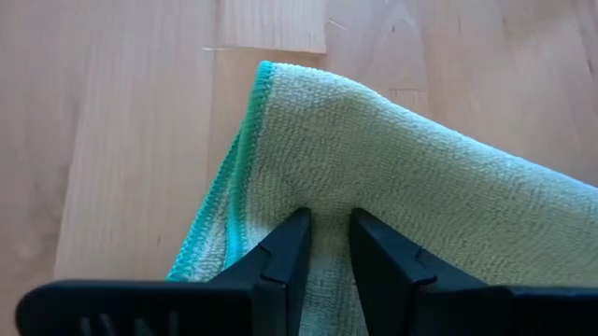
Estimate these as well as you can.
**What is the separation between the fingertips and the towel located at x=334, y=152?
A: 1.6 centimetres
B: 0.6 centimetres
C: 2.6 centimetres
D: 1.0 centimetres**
C: 2.6 centimetres

